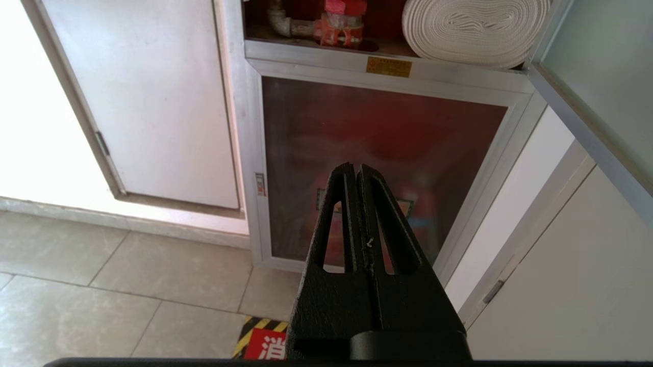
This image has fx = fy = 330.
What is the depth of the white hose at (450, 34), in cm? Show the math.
Real size ≈ 25.8 cm
Edge pixels: (404, 34), (536, 34)
Apparent size = 536 - 404 = 132 px
Depth = focal length × real size / apparent size = 330 × 25.8 / 132 = 64.5 cm
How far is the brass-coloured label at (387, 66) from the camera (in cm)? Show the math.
Real size ≈ 9.0 cm
Edge pixels: (367, 64), (410, 69)
Apparent size = √((410 - 367)² + (69 - 64)²) = 43 px
Depth = focal length × real size / apparent size = 330 × 9.0 / 43 = 69.1 cm
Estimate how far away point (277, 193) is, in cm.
98.7
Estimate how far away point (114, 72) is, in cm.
104.2
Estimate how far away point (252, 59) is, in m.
0.731
